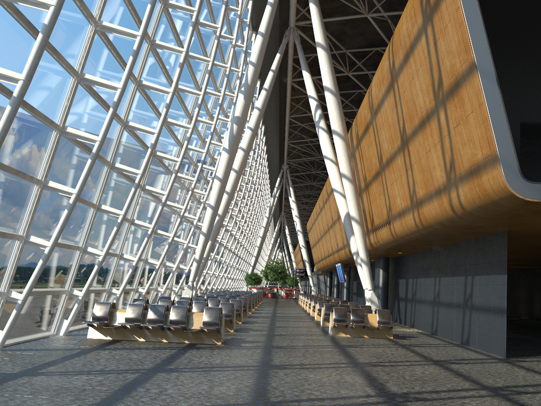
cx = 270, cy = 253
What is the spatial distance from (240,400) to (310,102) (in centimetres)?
1905

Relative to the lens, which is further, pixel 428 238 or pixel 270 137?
pixel 270 137

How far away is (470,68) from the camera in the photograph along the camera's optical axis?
7964mm

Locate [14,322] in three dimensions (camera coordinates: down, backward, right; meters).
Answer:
(1.31, -8.87, -4.87)

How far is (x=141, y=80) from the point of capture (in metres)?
11.9

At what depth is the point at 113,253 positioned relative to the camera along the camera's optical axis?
45.1ft

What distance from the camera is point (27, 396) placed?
566 cm

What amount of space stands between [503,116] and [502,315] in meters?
5.48

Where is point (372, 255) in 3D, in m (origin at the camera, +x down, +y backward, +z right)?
(0.09, -21.66, 4.75)

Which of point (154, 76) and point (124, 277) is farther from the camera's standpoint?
point (124, 277)

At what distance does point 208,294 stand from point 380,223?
1038 centimetres

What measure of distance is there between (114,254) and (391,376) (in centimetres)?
913

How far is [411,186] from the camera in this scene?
1236 centimetres

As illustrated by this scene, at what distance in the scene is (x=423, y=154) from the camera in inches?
433

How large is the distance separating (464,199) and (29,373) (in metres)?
8.35

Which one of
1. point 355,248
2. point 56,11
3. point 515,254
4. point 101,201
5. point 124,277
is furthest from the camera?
point 355,248

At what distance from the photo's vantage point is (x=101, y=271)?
13449mm

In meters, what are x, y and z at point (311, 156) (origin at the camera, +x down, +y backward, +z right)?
(-11.80, -56.47, 5.03)

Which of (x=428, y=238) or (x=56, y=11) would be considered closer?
(x=56, y=11)

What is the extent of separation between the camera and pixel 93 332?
37.1 ft

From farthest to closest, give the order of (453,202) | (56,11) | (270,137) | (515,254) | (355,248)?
(270,137)
(355,248)
(515,254)
(453,202)
(56,11)

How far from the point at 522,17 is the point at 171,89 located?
8.86 m

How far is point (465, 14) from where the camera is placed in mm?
7877
